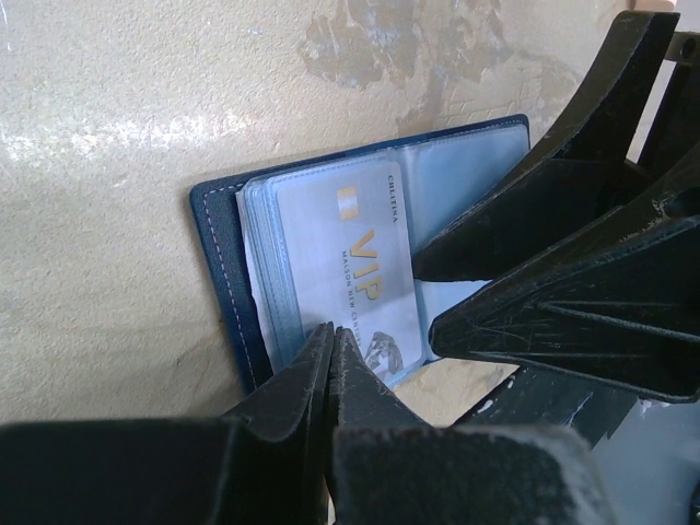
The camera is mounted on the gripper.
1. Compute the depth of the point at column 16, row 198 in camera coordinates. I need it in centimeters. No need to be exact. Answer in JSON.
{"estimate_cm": 10}
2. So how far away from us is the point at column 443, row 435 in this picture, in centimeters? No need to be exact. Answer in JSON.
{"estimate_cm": 3}
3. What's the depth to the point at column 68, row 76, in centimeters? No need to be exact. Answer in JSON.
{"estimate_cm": 11}
